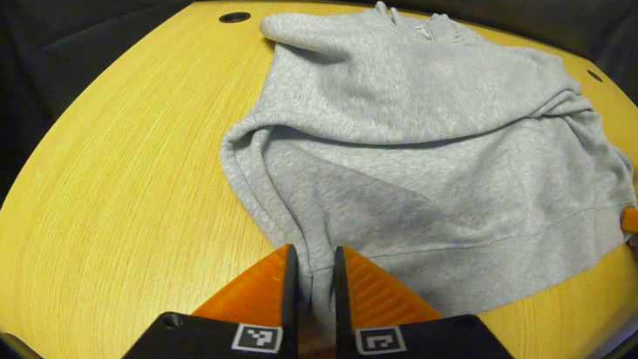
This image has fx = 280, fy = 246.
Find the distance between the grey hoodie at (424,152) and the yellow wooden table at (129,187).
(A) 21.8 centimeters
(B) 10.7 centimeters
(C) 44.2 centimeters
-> A
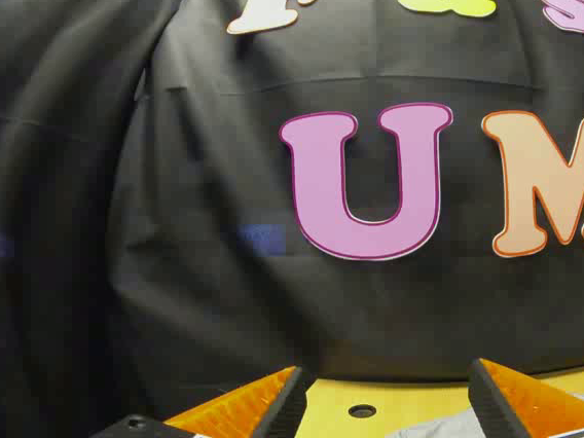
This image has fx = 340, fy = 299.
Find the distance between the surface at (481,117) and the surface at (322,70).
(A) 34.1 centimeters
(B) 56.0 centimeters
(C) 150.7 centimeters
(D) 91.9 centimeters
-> A
